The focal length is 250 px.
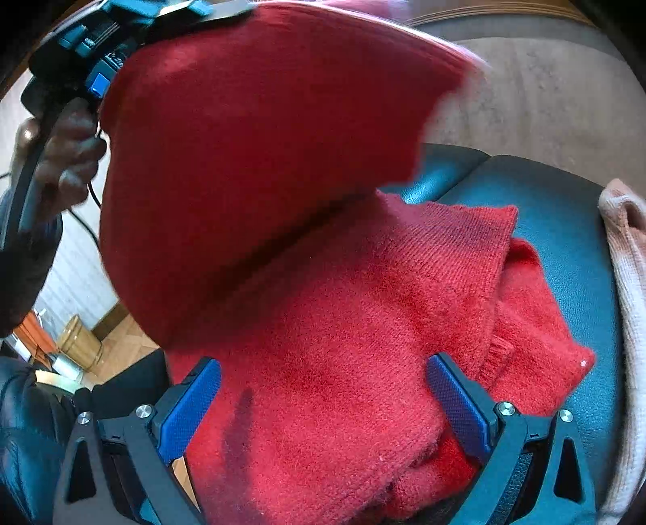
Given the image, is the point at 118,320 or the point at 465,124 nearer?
the point at 465,124

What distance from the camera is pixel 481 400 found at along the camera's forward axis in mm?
67

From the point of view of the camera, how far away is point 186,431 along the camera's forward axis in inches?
2.80

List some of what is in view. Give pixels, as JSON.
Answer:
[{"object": "dark sofa seat", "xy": [565, 210]}, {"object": "fuzzy red sweater", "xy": [323, 323]}]

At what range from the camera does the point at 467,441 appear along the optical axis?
0.06 m

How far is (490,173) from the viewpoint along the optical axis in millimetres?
257

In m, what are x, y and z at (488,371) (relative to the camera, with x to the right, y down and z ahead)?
(0.084, 0.046, 0.099)

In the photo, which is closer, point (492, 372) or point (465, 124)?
point (492, 372)

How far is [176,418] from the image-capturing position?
0.07 meters

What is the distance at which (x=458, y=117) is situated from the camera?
477mm

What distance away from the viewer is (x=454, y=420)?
7.6cm

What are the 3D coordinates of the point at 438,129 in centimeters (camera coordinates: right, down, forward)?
(33.2, -43.2, 55.8)

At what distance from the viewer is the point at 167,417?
0.207ft

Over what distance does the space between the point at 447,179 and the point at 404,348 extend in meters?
0.28

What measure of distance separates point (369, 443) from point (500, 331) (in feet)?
0.30

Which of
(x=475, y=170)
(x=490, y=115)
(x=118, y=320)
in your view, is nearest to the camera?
(x=475, y=170)

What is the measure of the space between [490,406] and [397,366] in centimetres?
5.4

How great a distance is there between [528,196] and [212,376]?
332mm
